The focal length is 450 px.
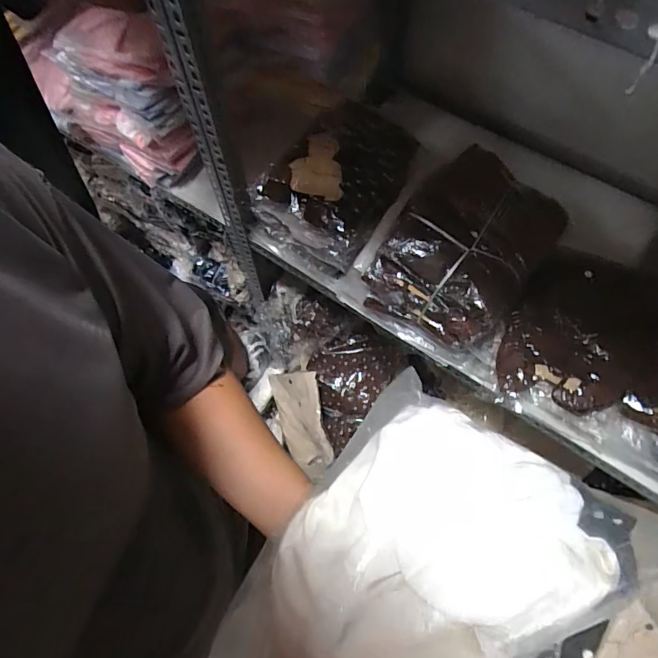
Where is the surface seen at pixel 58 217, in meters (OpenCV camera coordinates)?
(-0.159, -0.065, 0.263)

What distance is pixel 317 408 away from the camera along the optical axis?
1179 mm

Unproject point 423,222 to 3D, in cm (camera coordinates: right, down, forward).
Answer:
(16.4, -18.4, 77.6)

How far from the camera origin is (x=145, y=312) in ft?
1.168

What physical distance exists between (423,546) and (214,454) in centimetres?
20.0

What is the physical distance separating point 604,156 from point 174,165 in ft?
3.696

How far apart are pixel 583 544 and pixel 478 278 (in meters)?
0.522

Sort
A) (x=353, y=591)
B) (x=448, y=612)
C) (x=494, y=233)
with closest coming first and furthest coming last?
(x=448, y=612), (x=353, y=591), (x=494, y=233)

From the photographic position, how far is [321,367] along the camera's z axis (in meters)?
1.200

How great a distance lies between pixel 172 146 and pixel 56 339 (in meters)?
0.944

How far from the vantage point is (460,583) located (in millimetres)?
248

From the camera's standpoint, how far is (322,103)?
1094 millimetres

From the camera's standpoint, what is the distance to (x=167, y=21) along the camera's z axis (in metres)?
0.574

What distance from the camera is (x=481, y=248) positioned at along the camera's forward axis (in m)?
0.749

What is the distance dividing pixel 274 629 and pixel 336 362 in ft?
2.972

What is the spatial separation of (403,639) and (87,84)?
1203 mm

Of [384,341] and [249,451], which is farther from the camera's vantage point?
[384,341]

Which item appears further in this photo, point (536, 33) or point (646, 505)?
point (536, 33)

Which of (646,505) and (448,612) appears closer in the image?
(448,612)

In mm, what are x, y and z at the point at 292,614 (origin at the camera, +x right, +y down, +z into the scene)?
(-23, 185, 290)

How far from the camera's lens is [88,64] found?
3.175 feet

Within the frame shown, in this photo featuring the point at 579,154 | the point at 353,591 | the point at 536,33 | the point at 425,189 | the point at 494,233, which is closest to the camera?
the point at 353,591

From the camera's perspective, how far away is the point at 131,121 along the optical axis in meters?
1.000
